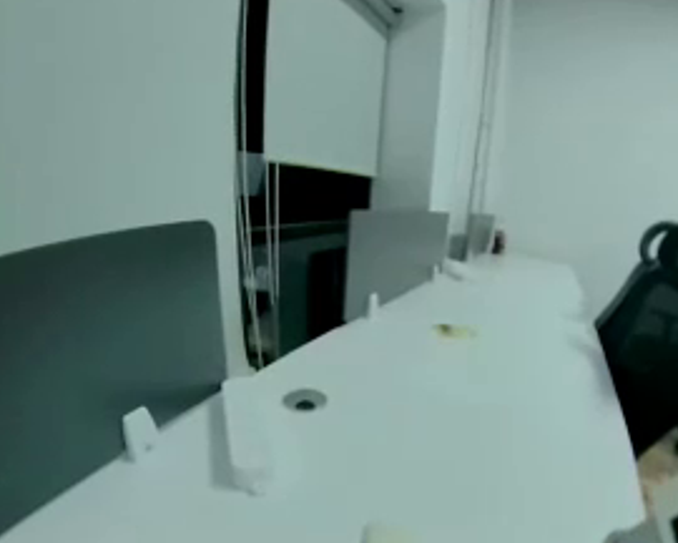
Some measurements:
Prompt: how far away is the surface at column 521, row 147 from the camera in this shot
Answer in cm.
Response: around 251.8 centimetres

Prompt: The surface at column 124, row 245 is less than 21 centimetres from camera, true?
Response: no

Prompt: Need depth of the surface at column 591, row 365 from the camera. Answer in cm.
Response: around 74.0 centimetres

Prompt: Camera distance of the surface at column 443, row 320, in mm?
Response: around 965 millimetres

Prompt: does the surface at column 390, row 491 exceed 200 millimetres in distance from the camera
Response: yes

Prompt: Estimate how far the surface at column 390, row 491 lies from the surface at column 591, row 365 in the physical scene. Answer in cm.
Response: around 64.9 centimetres

